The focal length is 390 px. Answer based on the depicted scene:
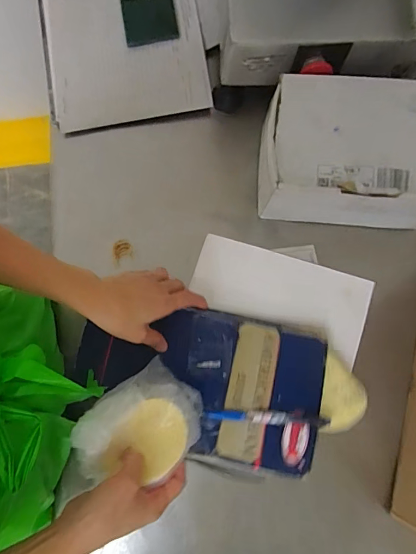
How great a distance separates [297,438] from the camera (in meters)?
0.429

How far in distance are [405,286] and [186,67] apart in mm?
411

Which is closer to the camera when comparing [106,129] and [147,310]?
[147,310]

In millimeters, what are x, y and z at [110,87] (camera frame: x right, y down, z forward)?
(-140, -266, 556)

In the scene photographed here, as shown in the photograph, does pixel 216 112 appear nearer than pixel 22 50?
Yes

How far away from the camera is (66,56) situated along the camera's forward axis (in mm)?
577

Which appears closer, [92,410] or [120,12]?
[92,410]

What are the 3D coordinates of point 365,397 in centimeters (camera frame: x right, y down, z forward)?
(17.2, 13.5, 45.4)

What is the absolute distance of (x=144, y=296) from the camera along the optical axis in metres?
0.394

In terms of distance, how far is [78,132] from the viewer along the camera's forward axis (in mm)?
546

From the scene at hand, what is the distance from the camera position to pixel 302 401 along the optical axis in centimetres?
43.9

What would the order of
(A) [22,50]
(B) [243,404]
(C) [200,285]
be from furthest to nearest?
(A) [22,50]
(C) [200,285]
(B) [243,404]

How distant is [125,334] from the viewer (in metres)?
0.392

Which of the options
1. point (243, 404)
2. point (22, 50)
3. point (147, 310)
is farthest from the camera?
point (22, 50)

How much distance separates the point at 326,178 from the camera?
0.460m

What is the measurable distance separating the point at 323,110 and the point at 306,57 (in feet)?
0.241

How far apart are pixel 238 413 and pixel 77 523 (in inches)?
7.64

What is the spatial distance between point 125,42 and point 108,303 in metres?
0.428

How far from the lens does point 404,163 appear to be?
1.521 ft

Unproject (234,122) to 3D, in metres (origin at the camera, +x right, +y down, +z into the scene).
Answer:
(0.033, -0.209, 0.558)

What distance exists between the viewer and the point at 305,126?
0.473 meters

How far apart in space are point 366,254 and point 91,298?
359mm

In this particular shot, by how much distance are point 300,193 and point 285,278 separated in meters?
0.111
